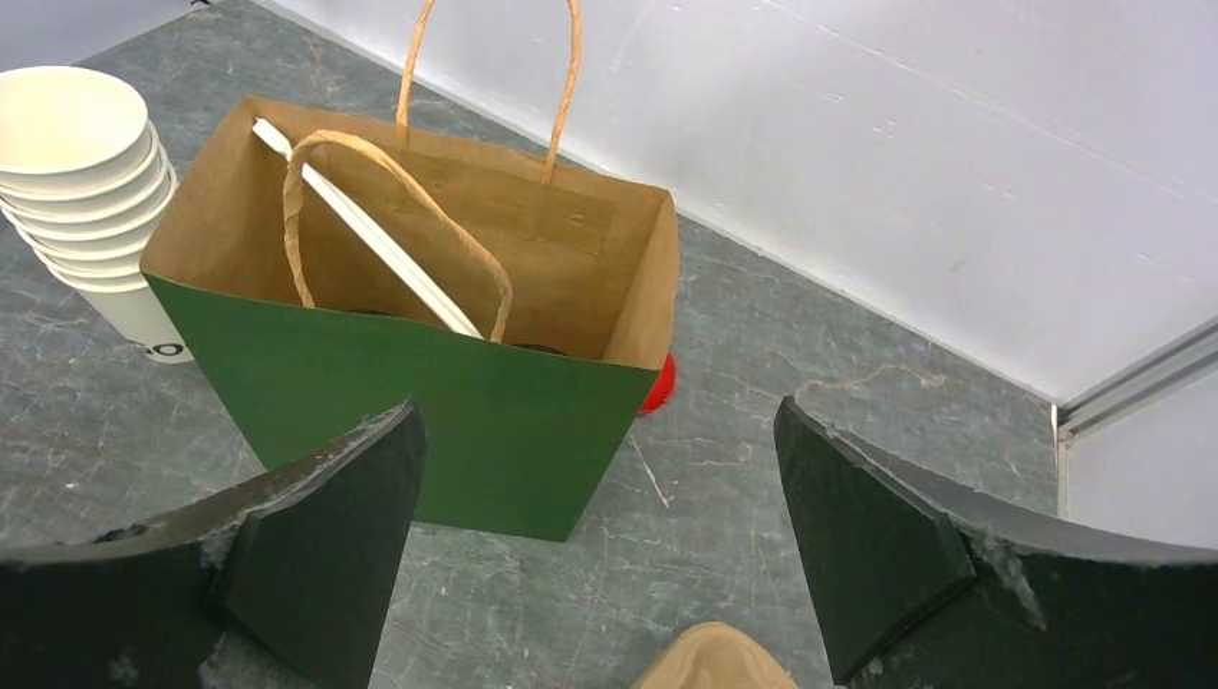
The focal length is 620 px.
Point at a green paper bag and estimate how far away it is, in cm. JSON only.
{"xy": [526, 409], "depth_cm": 29.9}
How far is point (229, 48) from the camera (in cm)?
72.1
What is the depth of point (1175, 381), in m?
0.59
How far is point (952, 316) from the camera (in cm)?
68.6
